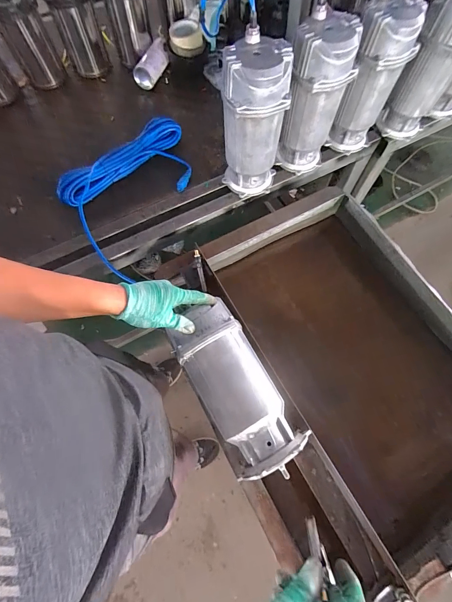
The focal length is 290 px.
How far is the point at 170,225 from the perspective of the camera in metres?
0.738

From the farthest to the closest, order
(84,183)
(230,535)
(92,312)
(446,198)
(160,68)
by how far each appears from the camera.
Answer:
(446,198)
(230,535)
(160,68)
(84,183)
(92,312)

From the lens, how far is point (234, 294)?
80.9cm

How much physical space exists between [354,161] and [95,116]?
82.8 centimetres

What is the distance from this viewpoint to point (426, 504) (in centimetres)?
68.5

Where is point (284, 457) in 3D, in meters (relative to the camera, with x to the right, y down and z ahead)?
(0.090, 0.239, 0.456)

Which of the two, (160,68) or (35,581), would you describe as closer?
(35,581)

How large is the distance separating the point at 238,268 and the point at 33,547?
2.246ft

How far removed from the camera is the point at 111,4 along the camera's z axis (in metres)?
0.898

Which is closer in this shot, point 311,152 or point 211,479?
point 311,152

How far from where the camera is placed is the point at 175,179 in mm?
811

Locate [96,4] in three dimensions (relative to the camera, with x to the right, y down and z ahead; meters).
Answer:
(-0.472, -1.083, 1.061)

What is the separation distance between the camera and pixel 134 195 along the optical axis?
0.789 m

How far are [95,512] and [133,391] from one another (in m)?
0.171

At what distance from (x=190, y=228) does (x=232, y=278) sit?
0.571 ft

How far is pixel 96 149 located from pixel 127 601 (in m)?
1.645

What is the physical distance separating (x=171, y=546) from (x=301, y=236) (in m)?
1.286

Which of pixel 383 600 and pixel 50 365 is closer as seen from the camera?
pixel 50 365

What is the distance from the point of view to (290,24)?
0.981 meters

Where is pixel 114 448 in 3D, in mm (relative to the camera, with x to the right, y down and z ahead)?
(-114, 151, 308)

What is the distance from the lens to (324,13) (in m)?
0.557

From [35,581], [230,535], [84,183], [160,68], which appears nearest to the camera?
[35,581]

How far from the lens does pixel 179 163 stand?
2.686 feet
